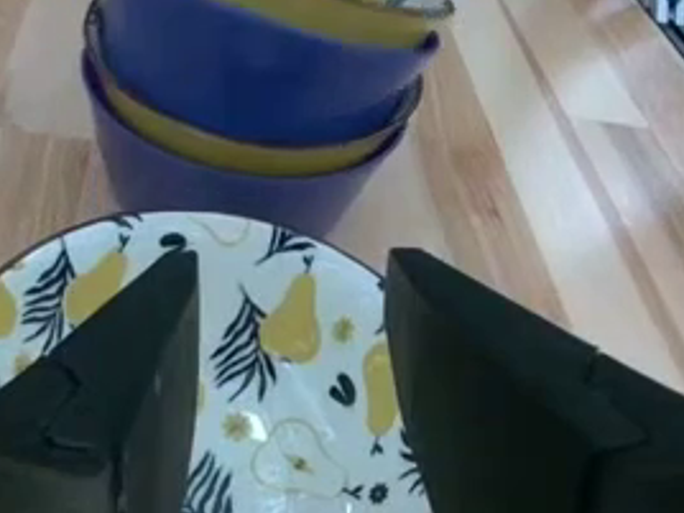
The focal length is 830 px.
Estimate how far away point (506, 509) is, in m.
0.073
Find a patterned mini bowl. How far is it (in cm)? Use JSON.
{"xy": [182, 139], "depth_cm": 23.6}
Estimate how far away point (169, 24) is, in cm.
21.7
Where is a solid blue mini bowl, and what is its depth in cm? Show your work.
Location: (274, 85)
Edge pixels: (104, 10), (395, 107)
Size in the image = √((395 - 104)² + (107 - 10)²) = 307 px
Real size ≈ 8.9 cm
Depth = focal length · real size / size in the image = 830 · 8.9 / 307 = 24.1 cm
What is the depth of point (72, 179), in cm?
31.1
